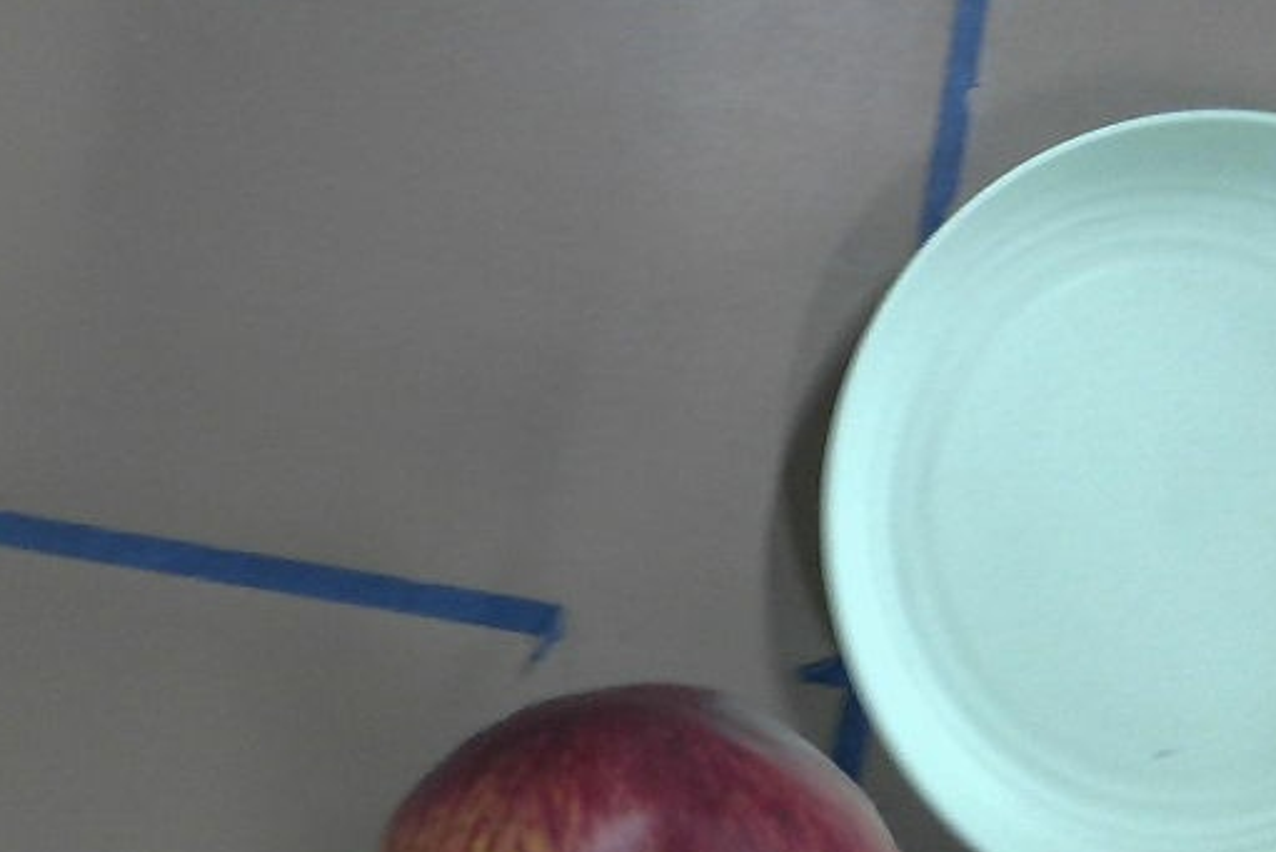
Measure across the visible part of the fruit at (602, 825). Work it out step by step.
True span ≈ 7.0 cm
Opposite edges: (388, 825), (885, 825)
Span in pixels = 885 - 388 = 497 px
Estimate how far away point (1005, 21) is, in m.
0.360
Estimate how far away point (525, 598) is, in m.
0.343
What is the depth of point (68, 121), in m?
0.348
